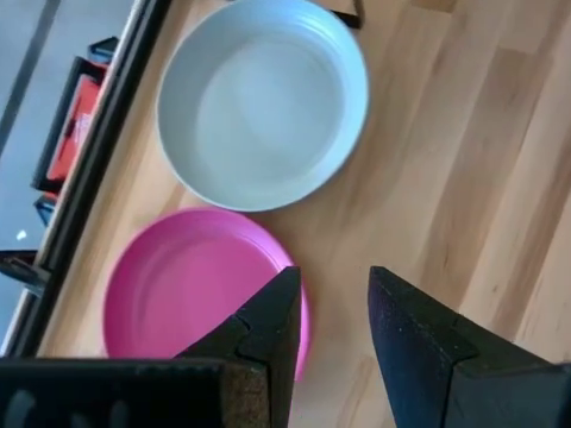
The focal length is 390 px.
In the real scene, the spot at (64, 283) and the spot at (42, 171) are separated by 0.698 m, point to point.
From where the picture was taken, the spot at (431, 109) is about 0.320 m away.
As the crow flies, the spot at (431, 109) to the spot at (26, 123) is 1.748 m.
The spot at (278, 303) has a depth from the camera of 0.080 m.
